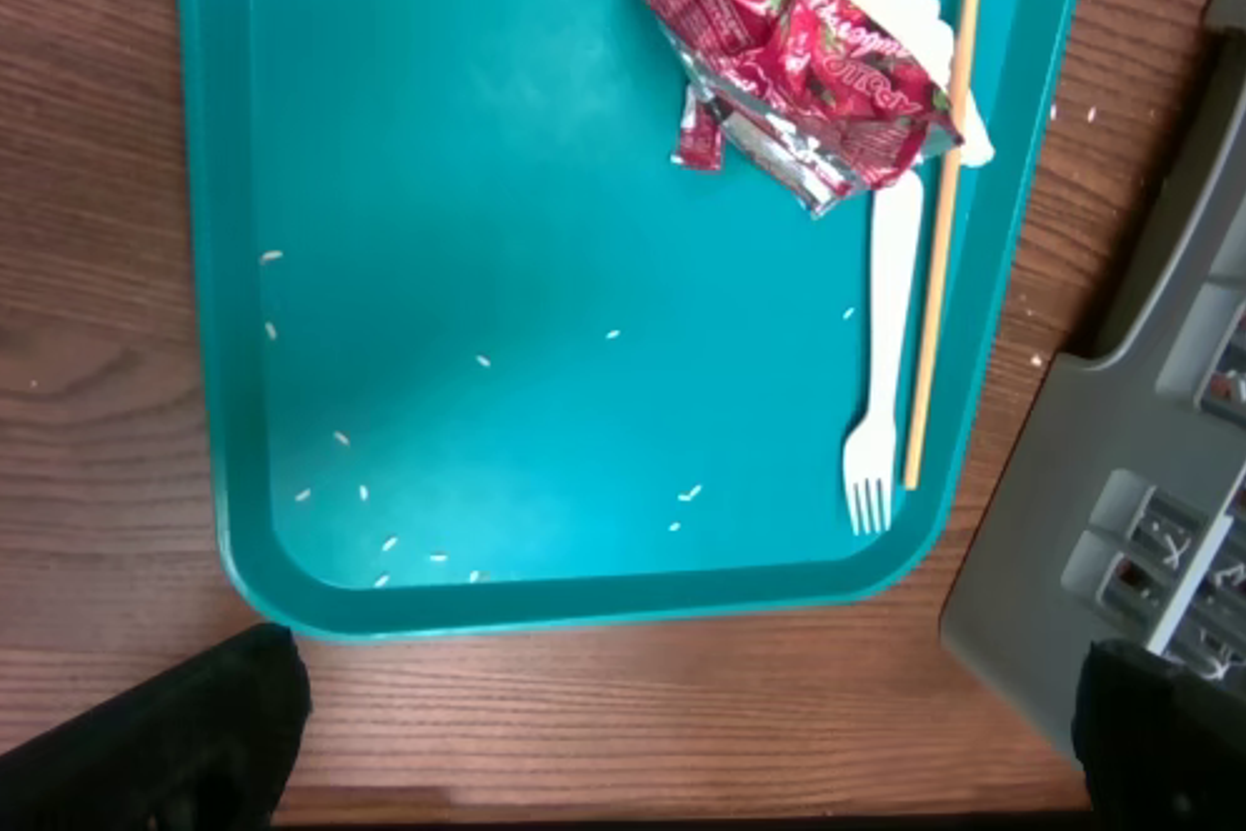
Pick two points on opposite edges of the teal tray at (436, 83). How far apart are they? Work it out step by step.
Real size ≈ 30.1 cm
Edge pixels: (196, 285), (1004, 285)
Size in pixels = 1004 − 196 = 808 px
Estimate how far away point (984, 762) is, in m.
0.480
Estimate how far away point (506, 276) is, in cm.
29.2
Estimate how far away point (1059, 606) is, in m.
0.367
